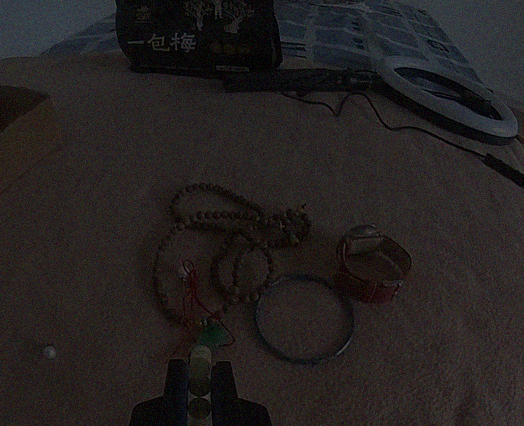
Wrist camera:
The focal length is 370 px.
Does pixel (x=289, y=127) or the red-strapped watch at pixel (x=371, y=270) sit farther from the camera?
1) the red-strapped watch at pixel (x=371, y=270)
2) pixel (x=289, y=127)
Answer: 2
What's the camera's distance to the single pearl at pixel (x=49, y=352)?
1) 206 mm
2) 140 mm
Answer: 1
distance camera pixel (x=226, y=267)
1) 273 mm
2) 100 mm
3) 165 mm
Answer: 1
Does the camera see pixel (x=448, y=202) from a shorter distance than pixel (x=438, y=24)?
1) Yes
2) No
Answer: 1
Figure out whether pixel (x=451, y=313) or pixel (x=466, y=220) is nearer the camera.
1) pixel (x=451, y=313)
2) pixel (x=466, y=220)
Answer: 1
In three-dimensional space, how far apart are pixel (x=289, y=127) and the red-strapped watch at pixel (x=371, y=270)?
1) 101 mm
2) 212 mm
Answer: 2
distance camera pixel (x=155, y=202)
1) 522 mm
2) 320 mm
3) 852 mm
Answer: 2
